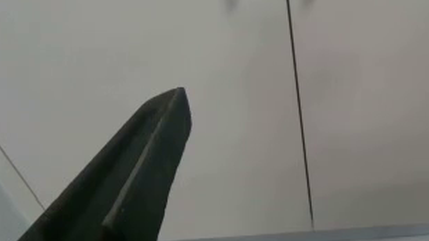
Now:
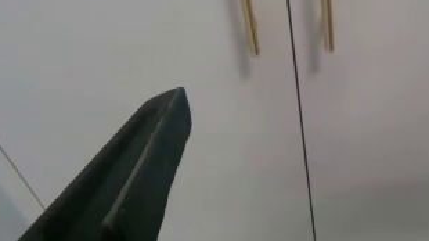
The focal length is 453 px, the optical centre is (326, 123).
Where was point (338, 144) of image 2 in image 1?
[335, 95]
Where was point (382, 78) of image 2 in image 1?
[384, 15]
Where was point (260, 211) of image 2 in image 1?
[251, 175]
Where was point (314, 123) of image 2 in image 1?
[309, 70]
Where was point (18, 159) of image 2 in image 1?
out of view
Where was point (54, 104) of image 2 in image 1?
[21, 45]
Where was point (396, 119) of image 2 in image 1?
[399, 66]
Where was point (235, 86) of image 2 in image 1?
[221, 24]
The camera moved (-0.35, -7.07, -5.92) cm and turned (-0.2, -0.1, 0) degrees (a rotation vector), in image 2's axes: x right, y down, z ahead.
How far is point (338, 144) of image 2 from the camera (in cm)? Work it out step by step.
Same point in image 1: (335, 95)
Lens distortion: small
Corrected for the turn = (335, 95) rotated by (0.2, 0.1, 0) degrees = (336, 93)
Disparity in y = 93 - 144 = -51 px
Pixels from centre = 93 - 123 = -30 px
Depth = (focal length * move down - pixels from centre * move ahead) / disparity = (453 * (-7.07) - (-30) * (-5.92)) / (-51) = (-3202.71 - 177.6) / (-51) = -3380.31 / (-51) = 66.3 cm
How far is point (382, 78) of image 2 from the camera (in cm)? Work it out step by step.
Same point in image 1: (384, 15)
Lens distortion: small
Corrected for the turn = (384, 15) rotated by (0.2, 0.1, 0) degrees = (385, 13)
Disparity in y = 13 - 78 = -65 px
Pixels from centre = 13 - 123 = -110 px
Depth = (focal length * move down - pixels from centre * move ahead) / disparity = (453 * (-7.07) - (-110) * (-5.92)) / (-65) = (-3202.71 - 651.2) / (-65) = -3853.91 / (-65) = 59.3 cm
